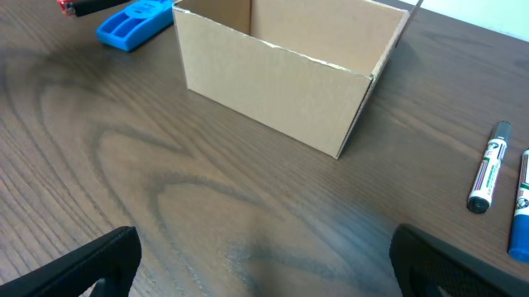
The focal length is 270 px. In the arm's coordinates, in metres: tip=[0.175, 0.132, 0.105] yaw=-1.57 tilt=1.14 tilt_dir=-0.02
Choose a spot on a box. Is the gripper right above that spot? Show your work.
Box: pixel (285, 57)
Going straight down, the gripper lands: below the image
Offset right in the image ≈ 0.018 m
Offset up in the image ≈ 0.160 m
Image right, in the arm's axes = (cos(yaw), sin(yaw)) = (cos(-1.57), sin(-1.57)) = (0.001, -1.000)
Image up, in the arm's axes = (-sin(yaw), cos(yaw)) = (1.000, 0.001)
Move = offset right · image right + offset up · image up = 0.018 · (0.001, -1.000) + 0.160 · (1.000, 0.001) = (0.160, -0.018) m
Goal = tip + move = (0.175, 0.132) + (0.160, -0.018) = (0.335, 0.114) m
Length of the move = √(0.160² + (-0.018)²) = 0.161 m
Lined up (within 0.02 m)? 0.161 ≥ 0.02, so no
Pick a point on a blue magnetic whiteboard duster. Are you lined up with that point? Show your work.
Blue magnetic whiteboard duster: pixel (138, 21)
Going straight down, the gripper lands: below the image
Offset right in the image ≈ -0.171 m
Offset up in the image ≈ 0.333 m
Image right, in the arm's axes = (cos(yaw), sin(yaw)) = (cos(-1.57), sin(-1.57)) = (0.001, -1.000)
Image up, in the arm's axes = (-sin(yaw), cos(yaw)) = (1.000, 0.001)
Move = offset right · image right + offset up · image up = -0.171 · (0.001, -1.000) + 0.333 · (1.000, 0.001) = (0.333, 0.171) m
Goal = tip + move = (0.175, 0.132) + (0.333, 0.171) = (0.508, 0.303) m
Length of the move = √(0.333² + 0.171²) = 0.374 m
Lined up (within 0.02 m)? 0.374 ≥ 0.02, so no
